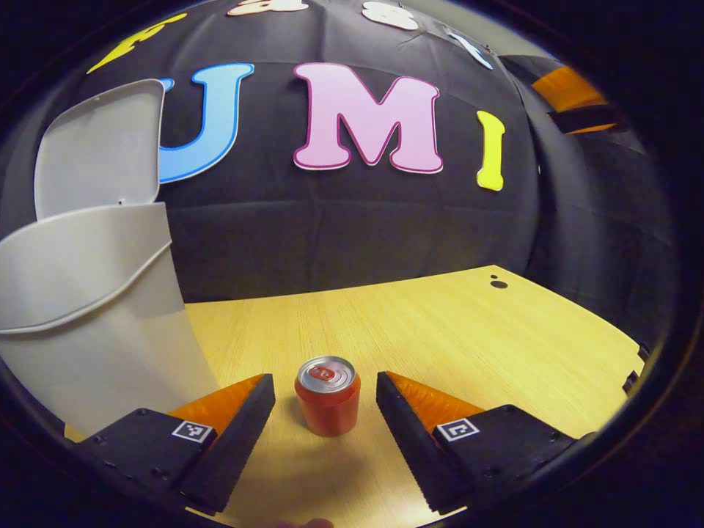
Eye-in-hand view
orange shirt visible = No.
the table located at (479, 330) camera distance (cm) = 43.7
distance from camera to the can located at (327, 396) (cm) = 17.2
